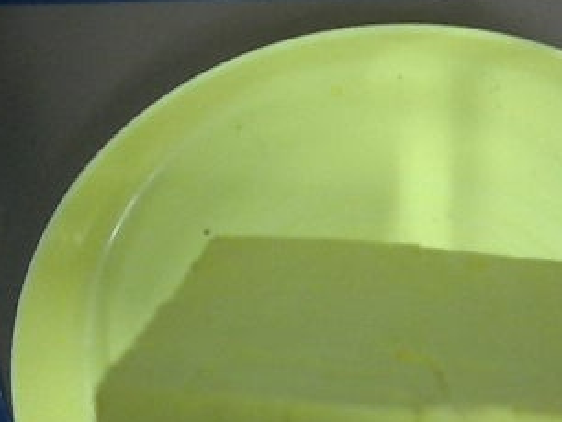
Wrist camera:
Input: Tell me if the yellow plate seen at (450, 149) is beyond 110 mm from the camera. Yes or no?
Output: Yes.
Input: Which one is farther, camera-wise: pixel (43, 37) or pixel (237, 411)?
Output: Pixel (43, 37).
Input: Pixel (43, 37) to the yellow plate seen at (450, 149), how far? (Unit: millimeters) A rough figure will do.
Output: 108 mm.
